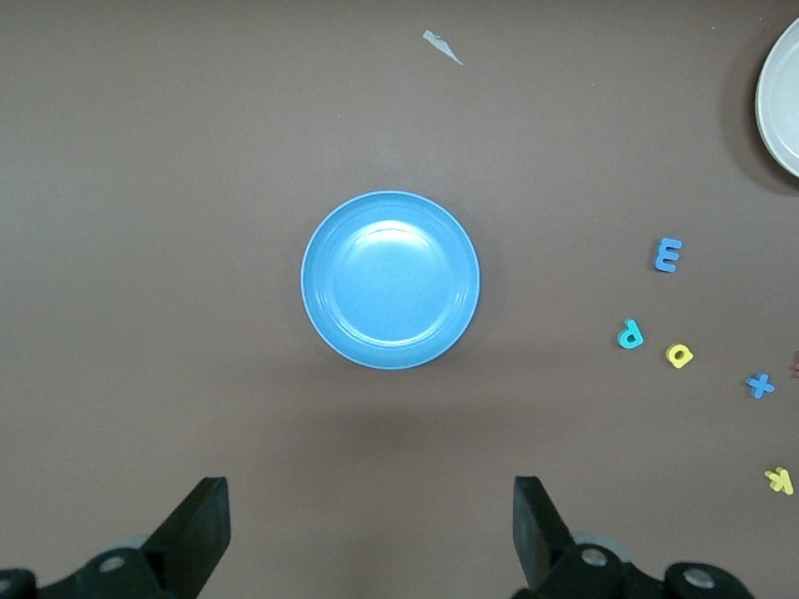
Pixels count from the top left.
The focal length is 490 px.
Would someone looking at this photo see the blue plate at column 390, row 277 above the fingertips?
Yes.

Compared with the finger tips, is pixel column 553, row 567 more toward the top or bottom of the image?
Pixel column 553, row 567 is closer to the bottom edge than the finger tips.

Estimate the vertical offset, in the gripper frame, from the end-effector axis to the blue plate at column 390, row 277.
Go 0.059 m up.

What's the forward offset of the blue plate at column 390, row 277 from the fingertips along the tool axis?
Still 0.393 m.

